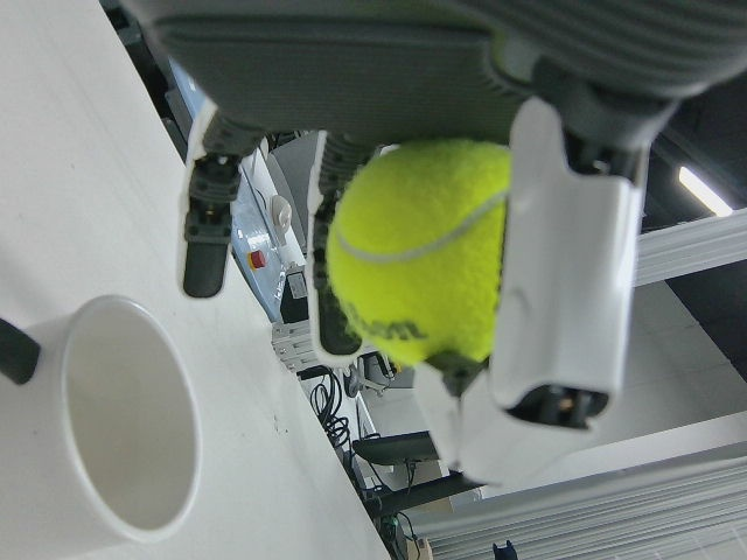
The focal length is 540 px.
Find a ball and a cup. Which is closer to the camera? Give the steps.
Ball: pixel (416, 232), depth ≈ 11.0 cm
Cup: pixel (63, 498), depth ≈ 16.6 cm
Compare the depths: 11.0 < 16.6
Answer: ball
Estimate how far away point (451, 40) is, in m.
0.081
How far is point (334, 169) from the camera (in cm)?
16.9
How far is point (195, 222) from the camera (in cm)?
18.0
